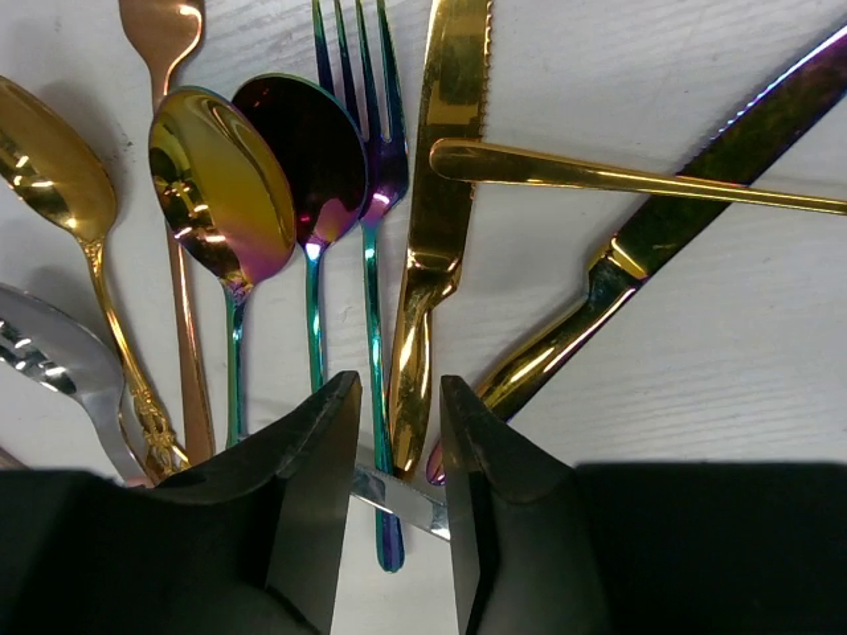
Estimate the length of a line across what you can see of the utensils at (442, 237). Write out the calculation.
True size: about 1.8 cm
Opposite edges: (408, 233), (464, 240)
Size in the image = sqrt((464 - 408)^2 + (240 - 233)^2) = 56 px
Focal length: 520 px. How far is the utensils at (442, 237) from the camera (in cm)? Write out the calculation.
Depth = focal length * true size / size in the image = 520 * 1.8 / 56 = 16.7 cm
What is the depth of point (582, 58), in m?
0.142
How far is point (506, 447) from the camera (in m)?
0.090
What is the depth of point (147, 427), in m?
0.209
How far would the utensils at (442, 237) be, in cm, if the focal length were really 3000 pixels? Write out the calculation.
Depth = focal length * true size / size in the image = 3000 * 1.8 / 56 = 96.4 cm
